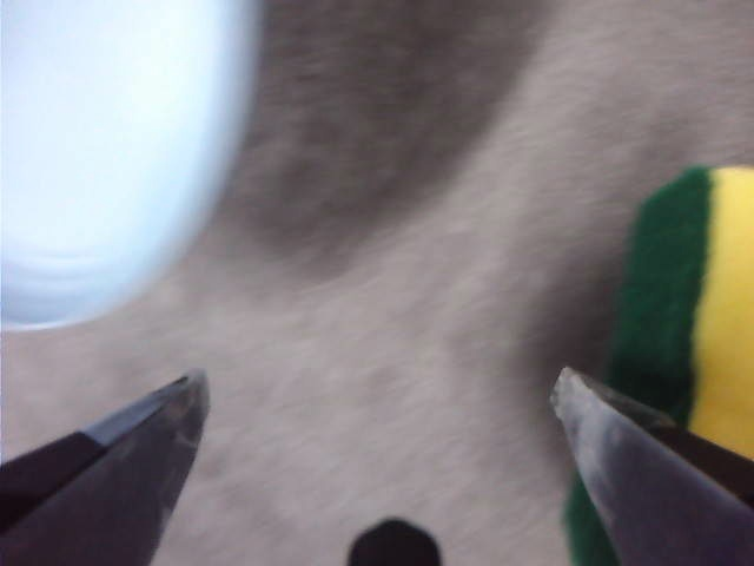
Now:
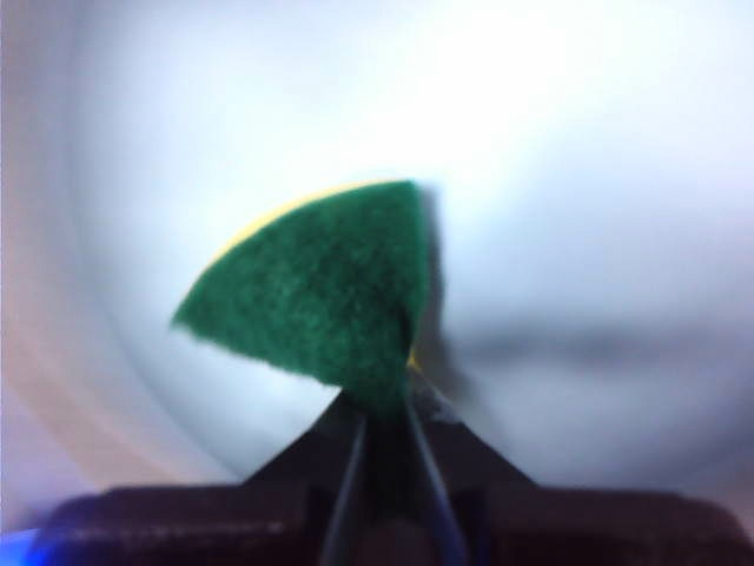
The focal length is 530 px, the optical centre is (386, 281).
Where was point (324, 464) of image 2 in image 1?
on the gripper
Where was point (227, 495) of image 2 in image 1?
on the gripper
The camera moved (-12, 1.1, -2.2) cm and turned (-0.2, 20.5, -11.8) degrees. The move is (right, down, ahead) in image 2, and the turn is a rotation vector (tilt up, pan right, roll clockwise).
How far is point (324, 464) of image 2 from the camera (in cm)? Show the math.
Match in image 1: it moves with the camera, so can't triangulate
Depth by eye ≈ 8.6 cm
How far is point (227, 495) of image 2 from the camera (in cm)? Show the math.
Match in image 1: it moves with the camera, so can't triangulate
Depth by eye ≈ 5.7 cm
